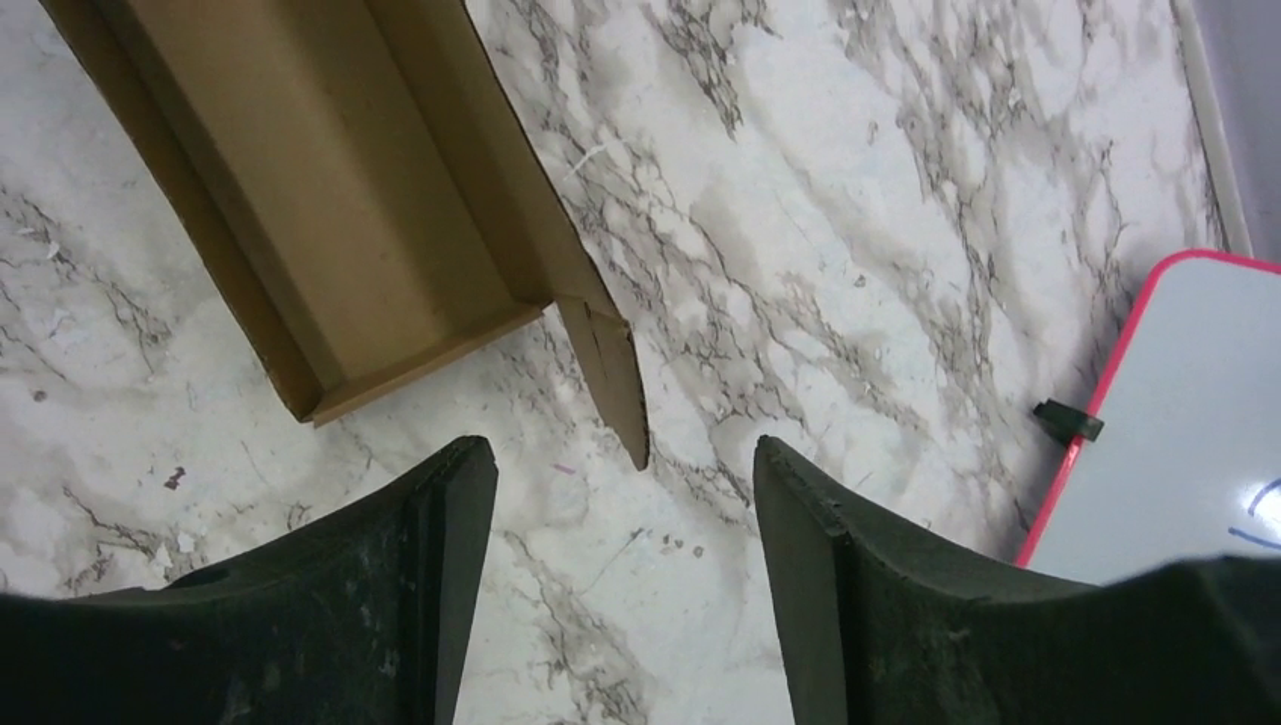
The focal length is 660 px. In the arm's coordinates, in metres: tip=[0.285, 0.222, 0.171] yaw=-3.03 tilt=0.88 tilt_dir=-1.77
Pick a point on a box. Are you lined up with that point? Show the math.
Box: pixel (317, 120)
Going straight down, the gripper lands at: (516, 393)
Error right in the image: about -0.078 m
Error up in the image: about 0.114 m
Image right, in the arm's axes = (cos(yaw), sin(yaw)) = (cos(-3.03), sin(-3.03)) = (-0.994, -0.111)
Image up, in the arm's axes = (-sin(yaw), cos(yaw)) = (0.111, -0.994)
Move = error right * image right + error up * image up = -0.078 * (-0.994, -0.111) + 0.114 * (0.111, -0.994) = (0.090, -0.105) m
Target = tip + move = (0.285, 0.222) + (0.090, -0.105) = (0.375, 0.117) m
Distance to move = sqrt(0.090^2 + (-0.105)^2) = 0.138 m
Lined up (within 0.02 m)? 0.138 >= 0.02, so no
